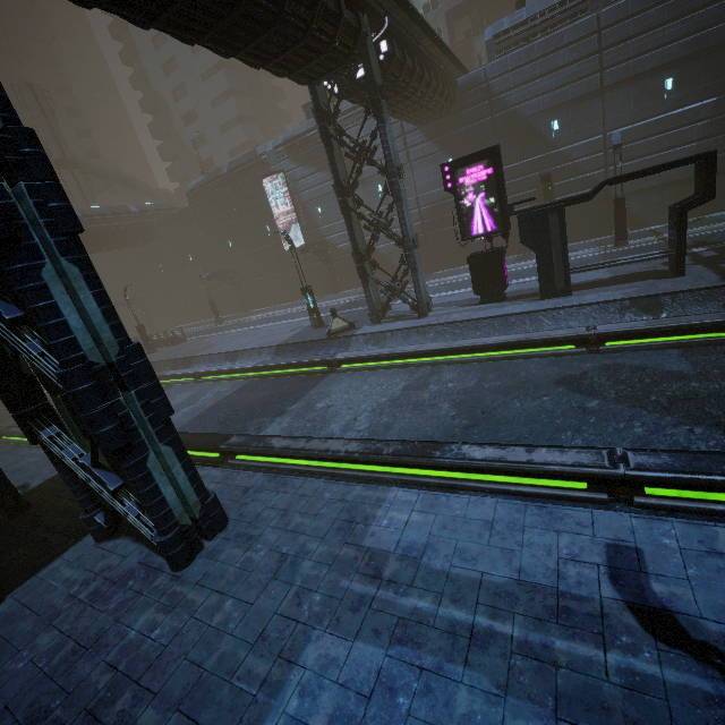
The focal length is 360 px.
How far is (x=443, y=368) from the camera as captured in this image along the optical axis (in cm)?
1364

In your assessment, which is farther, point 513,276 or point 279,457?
point 513,276

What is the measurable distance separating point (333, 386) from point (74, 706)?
11286 mm

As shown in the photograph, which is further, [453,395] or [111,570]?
[453,395]

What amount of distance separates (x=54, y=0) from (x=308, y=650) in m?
120

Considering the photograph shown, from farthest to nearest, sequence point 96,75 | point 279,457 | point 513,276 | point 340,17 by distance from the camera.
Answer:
1. point 96,75
2. point 513,276
3. point 340,17
4. point 279,457

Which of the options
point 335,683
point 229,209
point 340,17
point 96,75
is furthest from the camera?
point 96,75

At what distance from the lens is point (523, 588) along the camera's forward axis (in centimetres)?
426

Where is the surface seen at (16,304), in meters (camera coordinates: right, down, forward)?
(-6.16, -1.04, 6.45)

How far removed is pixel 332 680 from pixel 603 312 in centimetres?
1327

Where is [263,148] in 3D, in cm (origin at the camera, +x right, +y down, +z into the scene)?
(-882, -1900, 3225)

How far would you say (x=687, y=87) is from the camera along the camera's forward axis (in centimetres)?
1955

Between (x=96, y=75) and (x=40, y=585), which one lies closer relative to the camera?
(x=40, y=585)

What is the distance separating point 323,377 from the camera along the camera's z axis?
16.4 metres

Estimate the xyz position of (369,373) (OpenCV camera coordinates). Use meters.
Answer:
(0.31, 0.45, 15.30)

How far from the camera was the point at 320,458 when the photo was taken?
9.49 metres

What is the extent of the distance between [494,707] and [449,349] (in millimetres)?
11086

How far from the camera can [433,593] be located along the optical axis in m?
4.51

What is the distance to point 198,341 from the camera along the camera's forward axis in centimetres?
2944

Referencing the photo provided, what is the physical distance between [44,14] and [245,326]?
68535mm

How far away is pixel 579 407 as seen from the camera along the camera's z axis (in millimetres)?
9094

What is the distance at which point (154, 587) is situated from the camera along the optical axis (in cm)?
586

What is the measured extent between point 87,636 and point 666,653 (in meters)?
7.26
